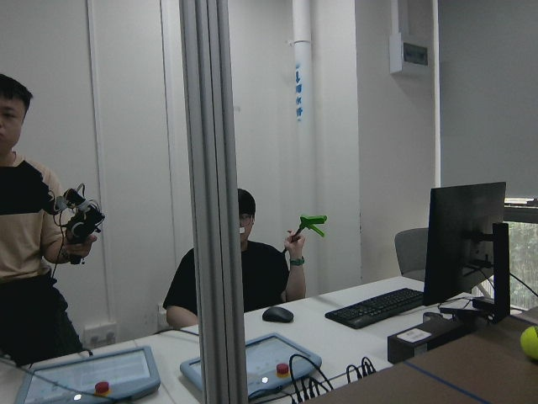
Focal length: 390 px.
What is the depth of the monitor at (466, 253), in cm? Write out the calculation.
Real size ≈ 32.0 cm
Edges: (466, 185), (466, 291)
Size in the image = 291 − 185 = 106 px
Depth = focal length × real size / size in the image = 390 × 32.0 / 106 = 117.7 cm
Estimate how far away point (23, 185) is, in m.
1.295
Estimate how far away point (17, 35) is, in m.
2.053
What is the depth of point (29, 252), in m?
1.294
